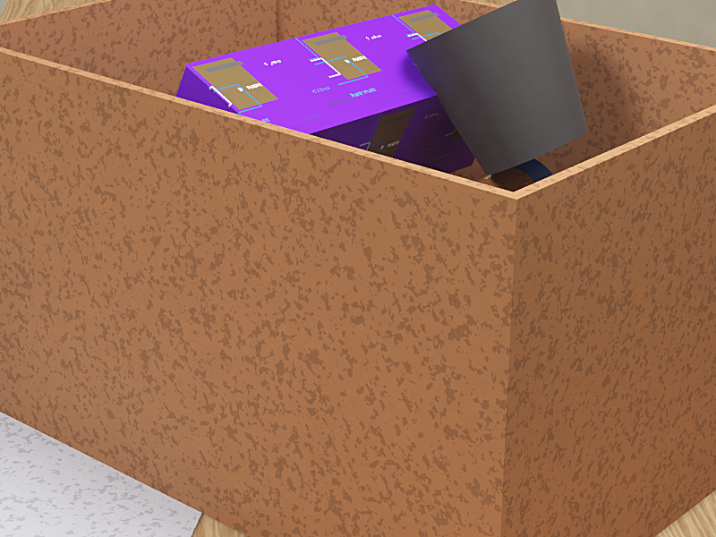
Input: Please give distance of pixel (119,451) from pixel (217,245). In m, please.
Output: ~0.163 m.
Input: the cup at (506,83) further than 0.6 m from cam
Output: Yes.
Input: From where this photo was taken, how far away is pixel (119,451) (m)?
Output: ~0.873 m.
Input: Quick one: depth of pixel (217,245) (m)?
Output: ~0.770 m.
